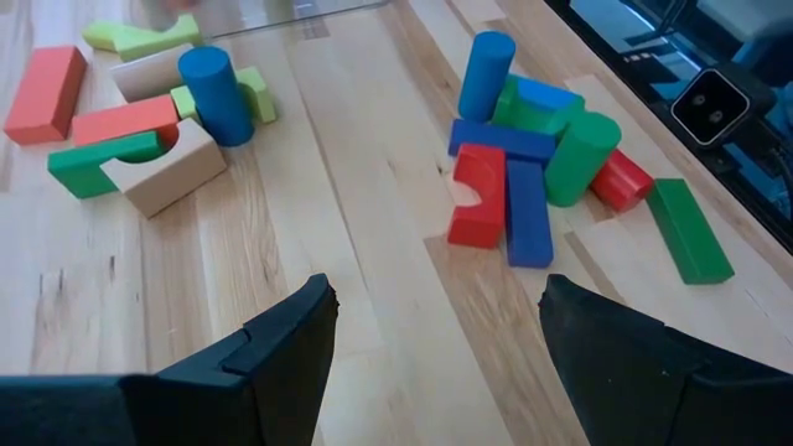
If the photo is revealed on screen with an upward wipe, which of the red bar block located at (x=621, y=186) or the blue bar block located at (x=205, y=62) shows up first?
the red bar block
In 'from the camera, the red bar block located at (x=621, y=186) is on the ___ of the blue bar block located at (x=205, y=62)', which option is incorrect, left or right?
left
Filling the blank in 'the blue bar block located at (x=205, y=62) is to the ___ of the red bar block located at (x=621, y=186)', which word makes it true, right or left?
left
Which is nearer to bumping into the bottom border of the picture: the red bar block located at (x=621, y=186) or the blue bar block located at (x=205, y=62)?
the red bar block
